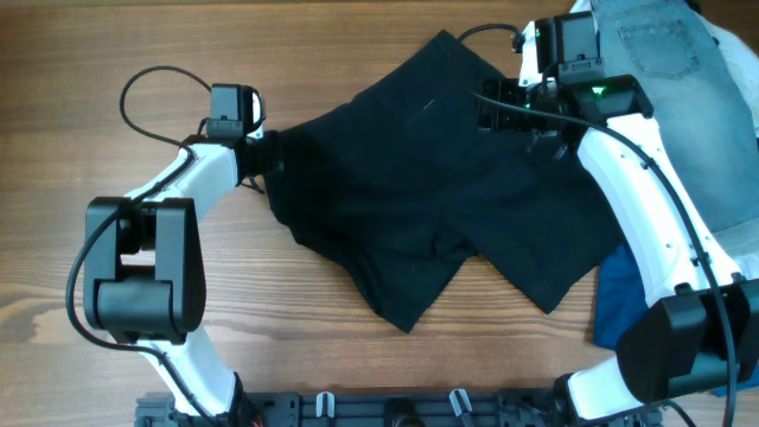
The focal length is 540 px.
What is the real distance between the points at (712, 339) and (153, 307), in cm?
48.4
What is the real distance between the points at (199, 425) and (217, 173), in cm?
32.1
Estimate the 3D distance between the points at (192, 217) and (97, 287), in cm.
10.3
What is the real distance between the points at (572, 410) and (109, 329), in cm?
54.8
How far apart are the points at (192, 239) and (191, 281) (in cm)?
3.9
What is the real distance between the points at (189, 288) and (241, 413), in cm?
27.6
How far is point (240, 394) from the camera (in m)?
0.707
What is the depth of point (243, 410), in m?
0.704
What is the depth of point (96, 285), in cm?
48.5
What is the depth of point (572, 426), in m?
0.699
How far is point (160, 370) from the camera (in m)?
0.577
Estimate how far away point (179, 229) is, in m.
0.484
